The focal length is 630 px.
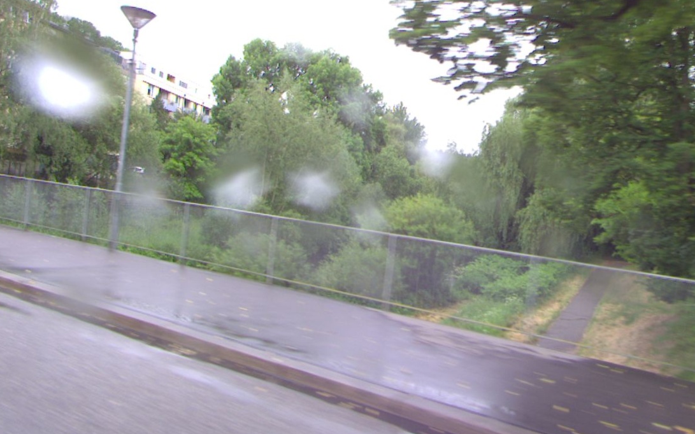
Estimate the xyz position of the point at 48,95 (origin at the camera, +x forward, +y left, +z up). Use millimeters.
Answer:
(45437, 20704, 8213)

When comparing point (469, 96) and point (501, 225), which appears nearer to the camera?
point (469, 96)

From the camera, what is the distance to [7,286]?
26.3ft

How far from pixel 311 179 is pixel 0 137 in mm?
20657

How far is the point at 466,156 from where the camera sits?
54643mm

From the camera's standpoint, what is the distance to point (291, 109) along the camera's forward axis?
49.5 m

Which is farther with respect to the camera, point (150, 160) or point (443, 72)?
point (150, 160)

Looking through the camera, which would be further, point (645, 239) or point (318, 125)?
point (318, 125)

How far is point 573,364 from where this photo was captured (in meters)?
23.0

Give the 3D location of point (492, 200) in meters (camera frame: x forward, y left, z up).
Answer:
(53.63, -12.64, 1.43)

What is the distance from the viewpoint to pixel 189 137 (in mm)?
68991

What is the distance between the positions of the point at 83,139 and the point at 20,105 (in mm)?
8713

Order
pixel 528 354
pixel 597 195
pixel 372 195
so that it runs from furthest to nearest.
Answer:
pixel 372 195 → pixel 528 354 → pixel 597 195

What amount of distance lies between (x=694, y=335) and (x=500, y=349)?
47.9ft

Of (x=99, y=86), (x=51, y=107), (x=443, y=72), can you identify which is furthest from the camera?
(x=99, y=86)

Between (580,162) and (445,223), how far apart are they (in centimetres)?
1648

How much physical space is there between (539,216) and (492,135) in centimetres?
864

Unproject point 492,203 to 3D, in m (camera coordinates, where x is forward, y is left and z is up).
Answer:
(53.86, -12.67, 1.10)

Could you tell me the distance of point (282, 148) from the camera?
49047mm

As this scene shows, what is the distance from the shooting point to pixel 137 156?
171 ft

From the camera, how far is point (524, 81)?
26.1 ft

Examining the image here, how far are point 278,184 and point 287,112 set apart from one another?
26.8ft

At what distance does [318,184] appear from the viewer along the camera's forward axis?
48.9 meters
